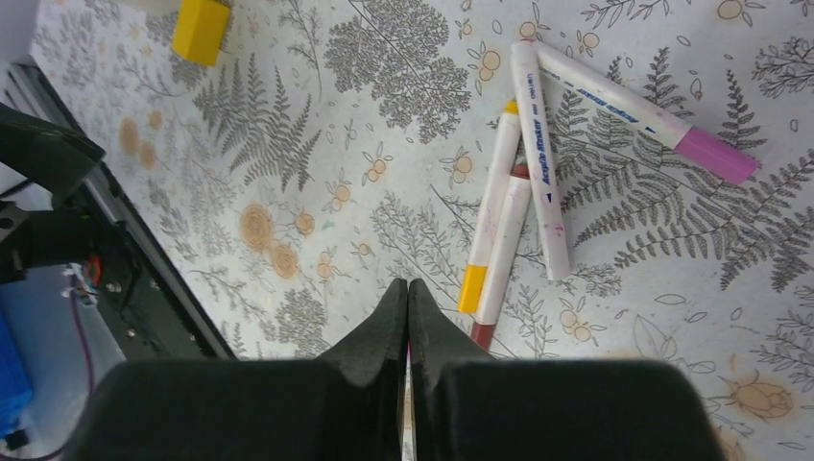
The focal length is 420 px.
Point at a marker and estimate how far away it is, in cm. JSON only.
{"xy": [685, 138], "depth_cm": 18.5}
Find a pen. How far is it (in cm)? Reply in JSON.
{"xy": [524, 52], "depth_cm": 21.7}
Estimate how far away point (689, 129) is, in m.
0.186
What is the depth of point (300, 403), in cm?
3.2
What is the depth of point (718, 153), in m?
0.179
